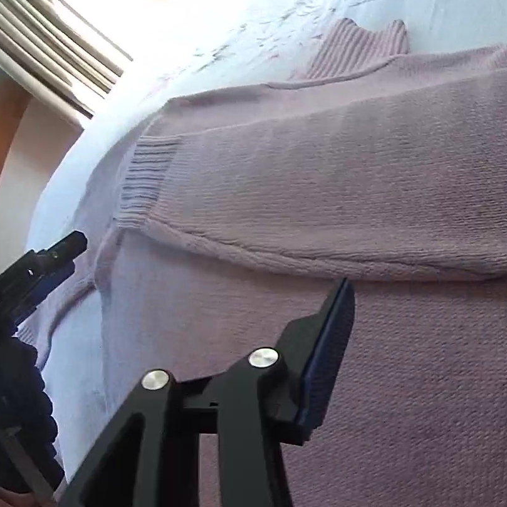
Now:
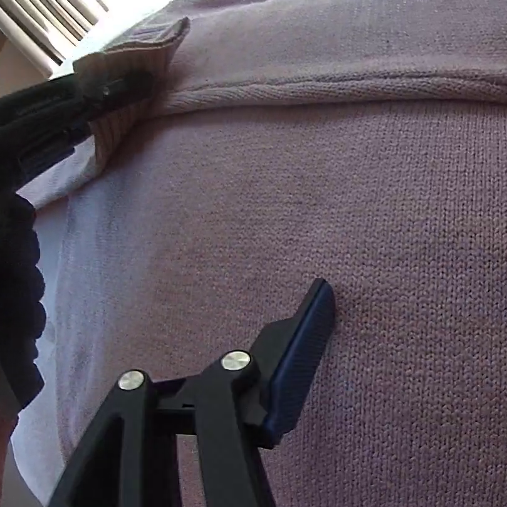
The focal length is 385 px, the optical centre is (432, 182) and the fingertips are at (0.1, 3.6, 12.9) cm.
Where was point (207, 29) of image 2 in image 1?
[194, 157]
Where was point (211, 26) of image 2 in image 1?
[198, 152]
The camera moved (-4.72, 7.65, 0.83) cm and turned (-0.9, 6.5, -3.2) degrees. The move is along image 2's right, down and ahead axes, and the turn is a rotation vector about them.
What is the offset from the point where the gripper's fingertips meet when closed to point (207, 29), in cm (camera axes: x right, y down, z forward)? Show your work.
Match in image 1: (194, 157)
Lens distortion: too large to triangulate
Estimated depth ≈ 22.6 cm
Right of the camera ≈ -16.3 cm
Down from the camera ≈ -11.0 cm
From the fingertips = (right, down, depth) − fingertips = (-16.3, -11.0, 22.6) − (0.1, 3.6, 12.9) = (-16.4, -14.6, 9.7) cm
Between the fingers? no
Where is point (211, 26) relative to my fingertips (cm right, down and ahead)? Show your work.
Match in image 1: (198, 152)
Lens distortion: too large to triangulate
Estimated depth ≈ 22.7 cm
Right of the camera ≈ -16.0 cm
Down from the camera ≈ -11.3 cm
From the fingertips = (right, down, depth) − fingertips = (-16.0, -11.3, 22.7) − (0.1, 3.6, 12.9) = (-16.1, -14.9, 9.8) cm
Between the fingers? no
